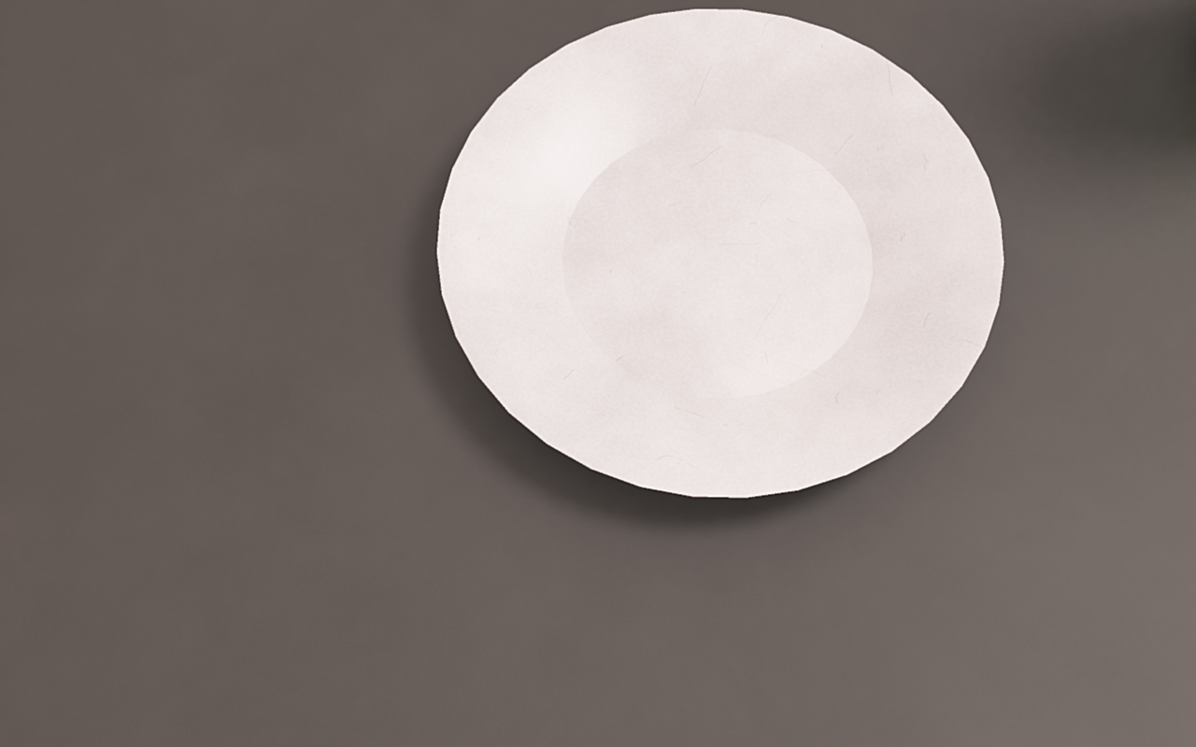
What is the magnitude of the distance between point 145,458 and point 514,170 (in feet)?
0.440

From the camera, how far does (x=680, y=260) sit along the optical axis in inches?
19.51

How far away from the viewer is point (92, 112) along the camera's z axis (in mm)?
527

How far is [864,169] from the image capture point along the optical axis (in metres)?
0.504

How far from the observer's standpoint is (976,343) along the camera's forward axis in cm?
46.8

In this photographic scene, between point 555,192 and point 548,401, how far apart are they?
0.072 meters

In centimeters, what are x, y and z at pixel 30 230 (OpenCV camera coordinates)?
(-17.0, -4.3, 50.9)

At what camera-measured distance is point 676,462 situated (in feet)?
1.496

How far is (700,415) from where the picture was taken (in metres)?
0.469

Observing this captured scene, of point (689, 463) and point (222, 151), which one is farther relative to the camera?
point (222, 151)

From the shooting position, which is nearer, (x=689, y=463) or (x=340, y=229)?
(x=689, y=463)

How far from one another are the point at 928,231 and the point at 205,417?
21.3 centimetres

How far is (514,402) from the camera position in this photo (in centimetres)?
46.2

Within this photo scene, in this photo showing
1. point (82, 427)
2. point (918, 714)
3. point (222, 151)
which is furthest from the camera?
point (222, 151)

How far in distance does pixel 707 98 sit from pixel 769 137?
2.2cm

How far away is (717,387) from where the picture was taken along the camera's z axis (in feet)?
1.566

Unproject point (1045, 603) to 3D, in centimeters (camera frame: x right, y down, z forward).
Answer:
(11.9, 6.1, 45.2)
